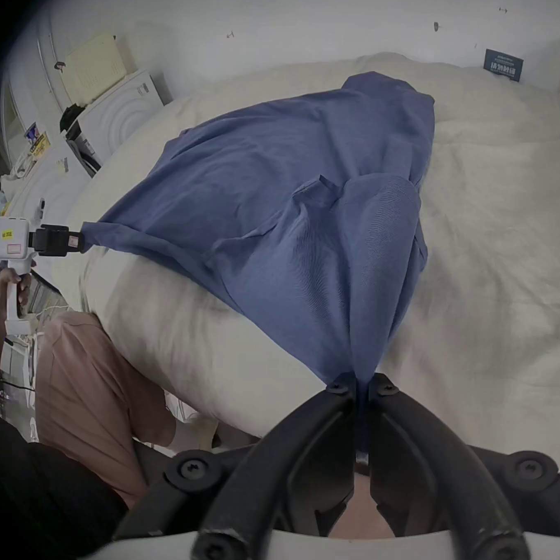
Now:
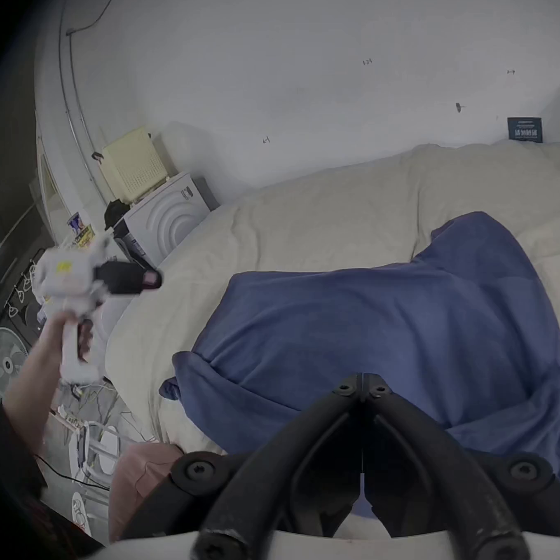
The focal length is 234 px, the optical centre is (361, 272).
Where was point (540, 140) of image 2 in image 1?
[516, 79]
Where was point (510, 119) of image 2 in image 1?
[489, 51]
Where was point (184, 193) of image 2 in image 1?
[140, 89]
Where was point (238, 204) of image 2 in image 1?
[191, 96]
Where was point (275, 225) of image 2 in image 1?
[216, 107]
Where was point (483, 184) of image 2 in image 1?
[430, 86]
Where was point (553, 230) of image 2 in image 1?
[485, 129]
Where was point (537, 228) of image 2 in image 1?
[468, 123]
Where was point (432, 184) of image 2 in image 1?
hidden
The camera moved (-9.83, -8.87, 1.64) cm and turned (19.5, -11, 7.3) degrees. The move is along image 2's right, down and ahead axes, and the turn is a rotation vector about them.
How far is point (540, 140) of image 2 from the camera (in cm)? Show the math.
Match in image 1: (516, 79)
Lens distortion: too large to triangulate
Estimated depth ~ 75.7 cm
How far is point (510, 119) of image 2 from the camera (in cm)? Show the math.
Match in image 1: (489, 51)
Lens distortion: too large to triangulate
Estimated depth ~ 75.0 cm
